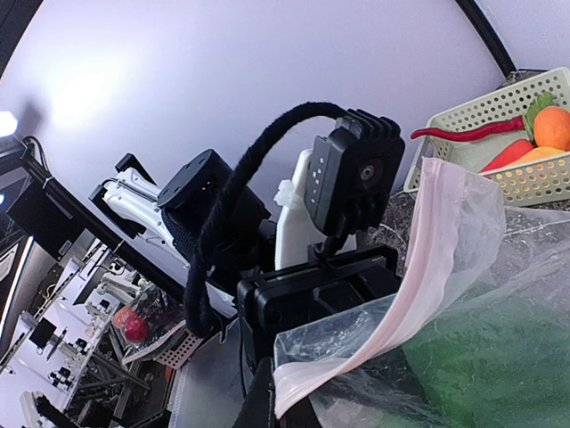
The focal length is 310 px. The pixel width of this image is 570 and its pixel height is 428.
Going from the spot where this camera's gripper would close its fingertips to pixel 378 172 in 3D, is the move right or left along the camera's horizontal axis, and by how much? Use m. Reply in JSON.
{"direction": "right", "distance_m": 0.044}

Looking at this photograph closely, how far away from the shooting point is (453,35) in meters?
0.54

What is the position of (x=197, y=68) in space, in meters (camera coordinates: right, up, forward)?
(-0.163, 0.301, 0.565)

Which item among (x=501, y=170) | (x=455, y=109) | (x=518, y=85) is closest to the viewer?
(x=501, y=170)

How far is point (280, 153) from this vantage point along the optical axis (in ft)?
2.09

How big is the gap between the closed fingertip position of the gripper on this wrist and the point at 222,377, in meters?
0.63

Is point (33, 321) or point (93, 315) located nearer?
point (33, 321)

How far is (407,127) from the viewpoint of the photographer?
62.4 centimetres

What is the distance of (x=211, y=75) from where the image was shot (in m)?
0.57

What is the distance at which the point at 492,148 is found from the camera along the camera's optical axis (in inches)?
17.51

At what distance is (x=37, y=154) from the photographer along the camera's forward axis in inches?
23.94

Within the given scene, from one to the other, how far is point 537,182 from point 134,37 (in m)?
0.75

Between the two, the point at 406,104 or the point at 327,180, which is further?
the point at 406,104

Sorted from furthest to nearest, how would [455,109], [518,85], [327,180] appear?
[455,109], [518,85], [327,180]

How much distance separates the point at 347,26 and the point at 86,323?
393.0cm

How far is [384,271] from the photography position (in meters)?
0.15

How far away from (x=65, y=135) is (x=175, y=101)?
29.8 cm

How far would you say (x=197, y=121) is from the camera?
60.7cm

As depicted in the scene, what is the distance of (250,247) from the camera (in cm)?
21.7

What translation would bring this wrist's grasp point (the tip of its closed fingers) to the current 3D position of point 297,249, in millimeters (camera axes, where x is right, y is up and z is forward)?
(11, 34, 70)

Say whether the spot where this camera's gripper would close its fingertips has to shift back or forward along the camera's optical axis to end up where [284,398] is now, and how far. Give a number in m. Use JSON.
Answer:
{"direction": "back", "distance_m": 0.027}

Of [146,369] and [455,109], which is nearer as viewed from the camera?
[455,109]

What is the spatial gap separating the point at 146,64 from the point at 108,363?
3383 mm

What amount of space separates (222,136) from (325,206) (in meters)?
0.53

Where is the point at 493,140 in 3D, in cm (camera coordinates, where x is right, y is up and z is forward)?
(39.8, 13.6, 45.2)

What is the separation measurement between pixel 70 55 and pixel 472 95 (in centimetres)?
95.4

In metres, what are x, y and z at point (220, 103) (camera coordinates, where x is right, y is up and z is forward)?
(-0.116, 0.228, 0.595)
